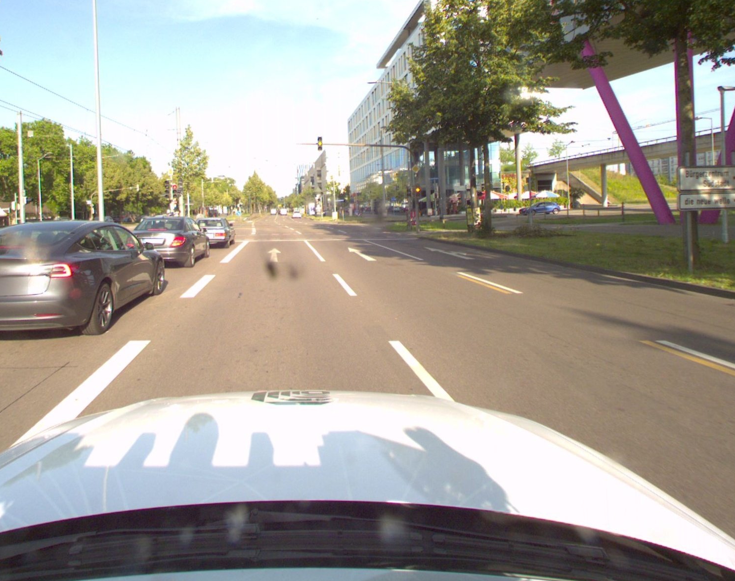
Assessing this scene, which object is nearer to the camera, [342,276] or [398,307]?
[398,307]

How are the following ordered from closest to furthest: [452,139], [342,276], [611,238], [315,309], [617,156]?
[315,309]
[342,276]
[611,238]
[452,139]
[617,156]

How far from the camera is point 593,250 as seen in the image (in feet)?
53.2

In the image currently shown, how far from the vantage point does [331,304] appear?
7.97 m

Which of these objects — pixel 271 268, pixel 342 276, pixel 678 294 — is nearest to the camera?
pixel 678 294

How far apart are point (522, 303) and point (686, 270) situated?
477 cm

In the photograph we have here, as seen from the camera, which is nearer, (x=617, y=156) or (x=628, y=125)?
(x=628, y=125)

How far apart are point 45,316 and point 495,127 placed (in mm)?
19363

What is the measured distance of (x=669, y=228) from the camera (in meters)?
24.8

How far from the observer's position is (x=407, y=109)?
2206cm

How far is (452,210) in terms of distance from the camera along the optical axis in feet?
220

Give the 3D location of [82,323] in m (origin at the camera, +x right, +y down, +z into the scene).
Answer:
(-3.36, 0.42, 5.29)

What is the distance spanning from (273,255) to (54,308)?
1120 cm

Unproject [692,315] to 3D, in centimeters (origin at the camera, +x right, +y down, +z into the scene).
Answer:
(436, 26, 766)

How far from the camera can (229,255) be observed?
1614 cm

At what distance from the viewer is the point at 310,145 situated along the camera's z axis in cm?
2722

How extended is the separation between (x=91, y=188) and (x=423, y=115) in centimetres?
6658

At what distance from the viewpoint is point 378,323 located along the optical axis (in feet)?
22.4

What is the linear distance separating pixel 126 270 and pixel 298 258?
8.74 metres

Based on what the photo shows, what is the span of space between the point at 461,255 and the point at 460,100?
673cm

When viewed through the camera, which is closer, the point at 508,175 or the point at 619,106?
the point at 619,106

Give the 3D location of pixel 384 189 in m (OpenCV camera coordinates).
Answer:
(1.92, -13.56, 65.01)

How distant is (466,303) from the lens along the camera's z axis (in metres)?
8.24
